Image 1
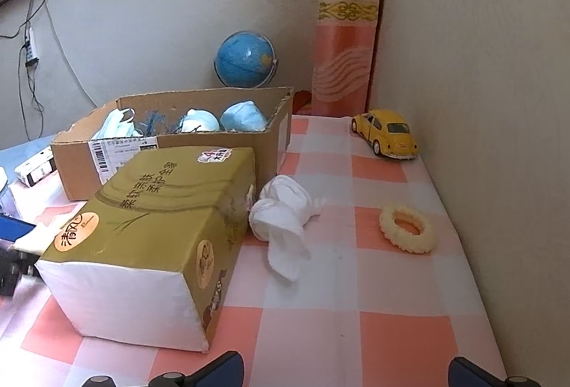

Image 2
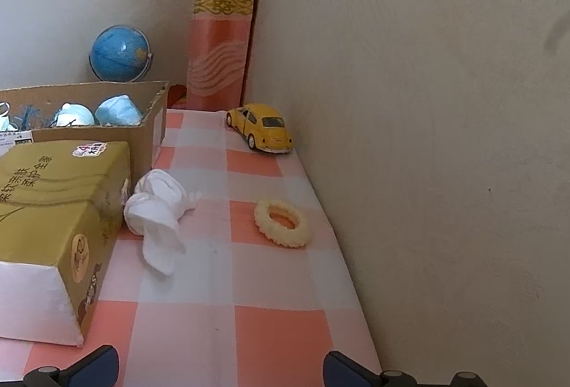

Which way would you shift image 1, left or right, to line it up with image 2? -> Left
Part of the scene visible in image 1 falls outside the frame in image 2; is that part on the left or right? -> Left
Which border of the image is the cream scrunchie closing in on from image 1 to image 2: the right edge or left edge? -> Left edge
